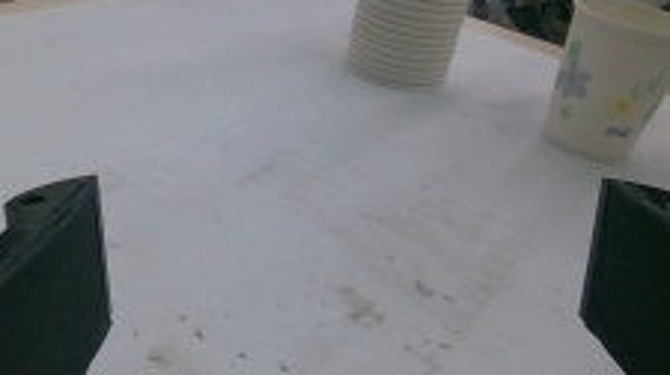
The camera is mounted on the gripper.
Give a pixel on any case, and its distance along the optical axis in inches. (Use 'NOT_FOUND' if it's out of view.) NOT_FOUND
Find a single cup. Give the pixel, then the depth in inches. (Use 'NOT_FOUND' if it's out of view.) (617,72), 13.9 inches
